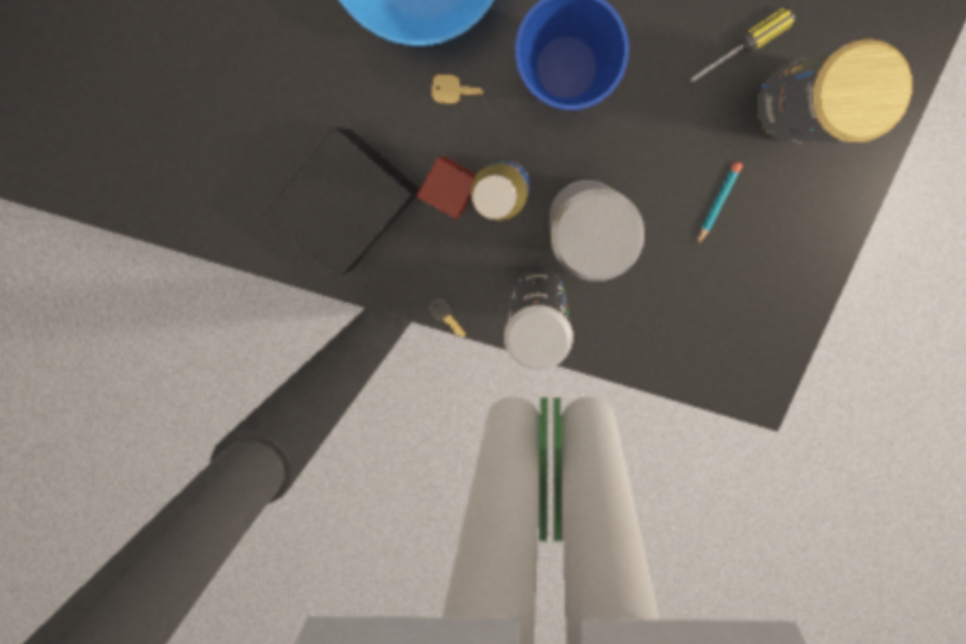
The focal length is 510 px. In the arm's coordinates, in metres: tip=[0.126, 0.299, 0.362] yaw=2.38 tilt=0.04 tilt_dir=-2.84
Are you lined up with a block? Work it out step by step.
Block: at (447, 187)
Where the gripper would land: (543, 207)
Gap right in the picture ≈ -0.088 m
Gap up in the picture ≈ 0.023 m
Picture right, in the arm's axes = (cos(yaw), sin(yaw)) = (cos(2.38), sin(2.38)) = (-0.724, 0.690)
Picture up, in the arm's axes = (-sin(yaw), cos(yaw)) = (-0.690, -0.724)
Move = gap right × picture right + gap up × picture up = -0.088 × (-0.724, 0.690) + 0.023 × (-0.690, -0.724) = (0.048, -0.077) m
Target = tip + move = (0.126, 0.299) + (0.048, -0.077) = (0.174, 0.222) m
Length of the move = √(0.048² + (-0.077)²) = 0.091 m
Lined up (within 0.02 m)? 0.091 ≥ 0.02, so no
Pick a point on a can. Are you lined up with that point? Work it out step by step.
Can: at (595, 230)
Where the gripper would land: (543, 207)
Gap right in the picture ≈ 0.040 m
Gap up in the picture ≈ -0.004 m
Picture right, in the arm's axes = (cos(yaw), sin(yaw)) = (cos(2.38), sin(2.38)) = (-0.724, 0.690)
Picture up, in the arm's axes = (-sin(yaw), cos(yaw)) = (-0.690, -0.724)
Move = gap right × picture right + gap up × picture up = 0.040 × (-0.724, 0.690) + (-0.004) × (-0.690, -0.724) = (-0.026, 0.030) m
Target = tip + move = (0.126, 0.299) + (-0.026, 0.030) = (0.100, 0.329) m
Length of the move = √((-0.026)² + 0.030²) = 0.040 m
Lined up (within 0.02 m)? 0.040 ≥ 0.02, so no
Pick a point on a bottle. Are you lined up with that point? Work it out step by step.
Bottle: at (499, 189)
Where the gripper would land: (543, 207)
Gap right in the picture ≈ -0.033 m
Gap up in the picture ≈ 0.030 m
Picture right, in the arm's axes = (cos(yaw), sin(yaw)) = (cos(2.38), sin(2.38)) = (-0.724, 0.690)
Picture up, in the arm's axes = (-sin(yaw), cos(yaw)) = (-0.690, -0.724)
Move = gap right × picture right + gap up × picture up = -0.033 × (-0.724, 0.690) + 0.030 × (-0.690, -0.724) = (0.003, -0.044) m
Target = tip + move = (0.126, 0.299) + (0.003, -0.044) = (0.129, 0.255) m
Length of the move = √(0.003² + (-0.044)²) = 0.044 m
Lined up (within 0.02 m)? 0.044 ≥ 0.02, so no
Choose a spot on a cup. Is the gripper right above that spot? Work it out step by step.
Cup: at (572, 50)
Where the gripper would land: (543, 207)
Gap right in the picture ≈ 0.025 m
Gap up in the picture ≈ 0.147 m
Picture right, in the arm's axes = (cos(yaw), sin(yaw)) = (cos(2.38), sin(2.38)) = (-0.724, 0.690)
Picture up, in the arm's axes = (-sin(yaw), cos(yaw)) = (-0.690, -0.724)
Move = gap right × picture right + gap up × picture up = 0.025 × (-0.724, 0.690) + 0.147 × (-0.690, -0.724) = (-0.120, -0.089) m
Target = tip + move = (0.126, 0.299) + (-0.120, -0.089) = (0.006, 0.210) m
Length of the move = √((-0.120)² + (-0.089)²) = 0.149 m
Lined up (within 0.02 m)? 0.149 ≥ 0.02, so no
